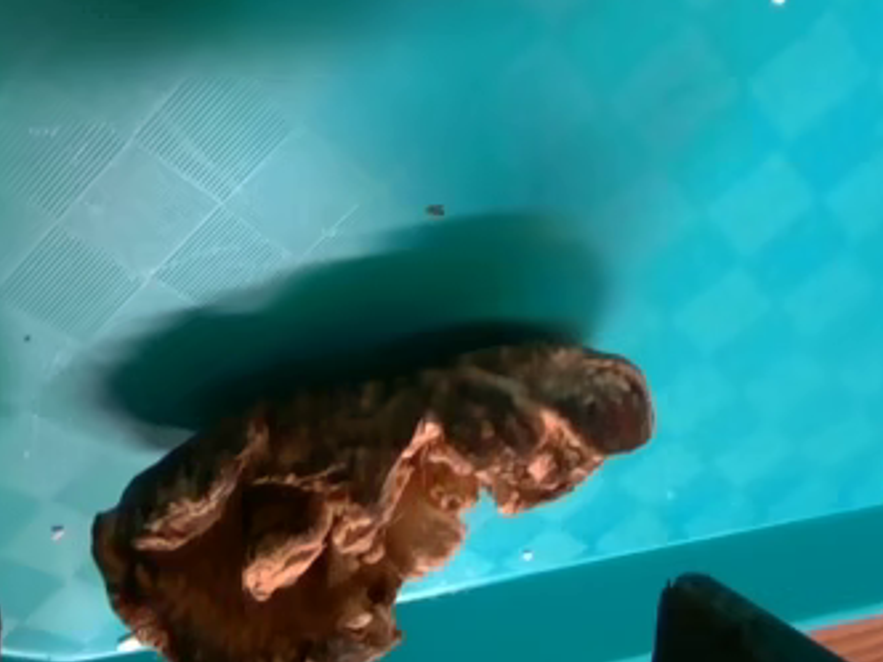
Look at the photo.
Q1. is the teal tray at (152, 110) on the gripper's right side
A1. Nope

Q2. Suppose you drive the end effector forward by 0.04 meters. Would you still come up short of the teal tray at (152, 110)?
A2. Nope

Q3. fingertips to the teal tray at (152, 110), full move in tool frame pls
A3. 0.017 meters left; 0.051 meters up; 0.017 meters forward

